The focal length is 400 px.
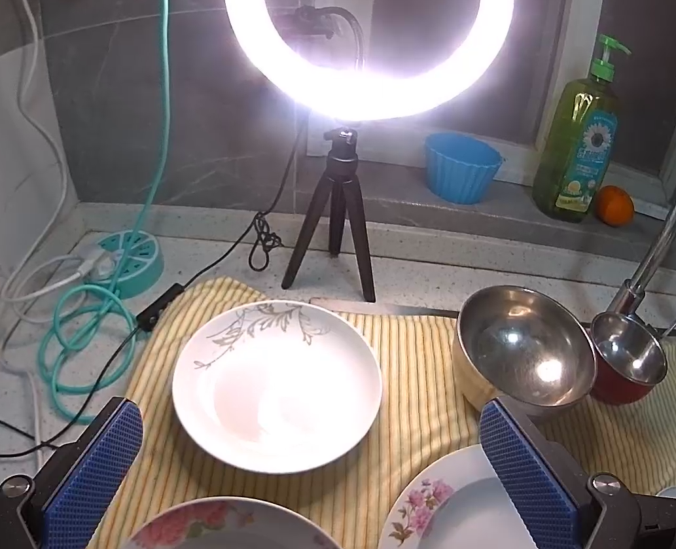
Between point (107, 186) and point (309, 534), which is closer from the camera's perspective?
point (309, 534)

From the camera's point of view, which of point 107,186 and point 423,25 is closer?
point 423,25

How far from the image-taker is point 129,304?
1.499 ft

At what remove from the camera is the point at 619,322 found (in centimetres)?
39.2

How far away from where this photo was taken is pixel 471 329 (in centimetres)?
36.0

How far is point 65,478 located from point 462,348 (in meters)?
0.303

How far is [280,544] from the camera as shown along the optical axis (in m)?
0.234

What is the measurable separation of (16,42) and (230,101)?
12.31 inches

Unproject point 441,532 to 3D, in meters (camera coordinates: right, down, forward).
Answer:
(0.083, 0.198, 0.257)

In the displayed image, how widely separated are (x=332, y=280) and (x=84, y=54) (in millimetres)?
461

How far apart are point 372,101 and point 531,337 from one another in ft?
0.915

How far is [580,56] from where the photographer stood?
46.8 cm

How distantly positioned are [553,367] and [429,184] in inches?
12.24

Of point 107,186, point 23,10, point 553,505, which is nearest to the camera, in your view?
point 553,505

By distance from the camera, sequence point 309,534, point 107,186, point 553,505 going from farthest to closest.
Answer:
point 107,186, point 309,534, point 553,505

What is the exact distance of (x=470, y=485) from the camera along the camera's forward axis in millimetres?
279

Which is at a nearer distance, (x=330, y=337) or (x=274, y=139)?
(x=330, y=337)

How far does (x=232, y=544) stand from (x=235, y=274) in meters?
0.350

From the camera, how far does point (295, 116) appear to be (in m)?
0.463

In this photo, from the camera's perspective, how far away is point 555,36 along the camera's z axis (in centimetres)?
47.6

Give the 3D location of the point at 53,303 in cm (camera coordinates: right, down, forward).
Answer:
(-37.9, 3.8, 44.0)

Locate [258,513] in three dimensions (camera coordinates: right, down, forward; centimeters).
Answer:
(-5.3, 16.7, 24.1)

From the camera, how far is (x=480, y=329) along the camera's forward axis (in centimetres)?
36.9
